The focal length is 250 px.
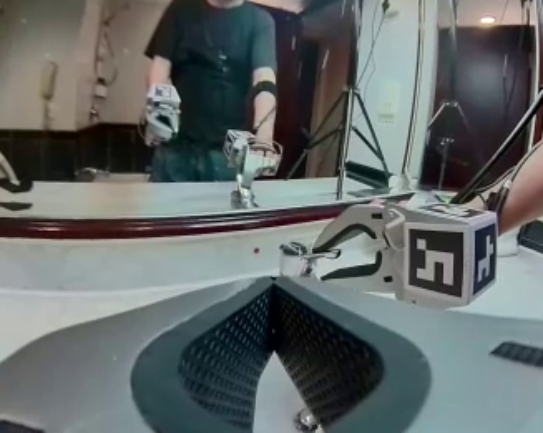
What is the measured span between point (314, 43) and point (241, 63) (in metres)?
1.149

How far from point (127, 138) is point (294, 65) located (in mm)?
1590

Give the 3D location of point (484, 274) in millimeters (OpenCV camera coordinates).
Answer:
(168, 56, 171)

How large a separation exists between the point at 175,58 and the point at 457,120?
1.092 meters

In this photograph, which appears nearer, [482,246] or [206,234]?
[482,246]

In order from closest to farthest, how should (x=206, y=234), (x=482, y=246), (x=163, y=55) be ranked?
1. (x=482, y=246)
2. (x=206, y=234)
3. (x=163, y=55)

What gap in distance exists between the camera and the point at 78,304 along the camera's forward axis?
13.37 inches

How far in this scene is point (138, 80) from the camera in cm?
178.2

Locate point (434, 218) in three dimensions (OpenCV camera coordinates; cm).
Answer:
(13.0, 0.7, 18.4)

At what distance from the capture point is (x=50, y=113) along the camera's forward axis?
119.7 centimetres

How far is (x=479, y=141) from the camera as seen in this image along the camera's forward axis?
73.0 centimetres

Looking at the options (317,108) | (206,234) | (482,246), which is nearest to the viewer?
(482,246)

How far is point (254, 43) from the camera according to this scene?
821mm

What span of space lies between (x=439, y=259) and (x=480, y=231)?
0.129 feet

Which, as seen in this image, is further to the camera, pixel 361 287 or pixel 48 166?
pixel 48 166

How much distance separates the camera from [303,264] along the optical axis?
36.6 centimetres

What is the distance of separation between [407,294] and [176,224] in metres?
0.321

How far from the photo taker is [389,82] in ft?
3.025

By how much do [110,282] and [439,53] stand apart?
1.211m

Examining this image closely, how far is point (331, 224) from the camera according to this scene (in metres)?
0.314

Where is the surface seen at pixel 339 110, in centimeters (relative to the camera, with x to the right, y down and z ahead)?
(25.6, -38.5, 84.6)

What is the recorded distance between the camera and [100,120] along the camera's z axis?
1765mm

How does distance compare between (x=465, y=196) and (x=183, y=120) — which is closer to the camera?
(x=465, y=196)
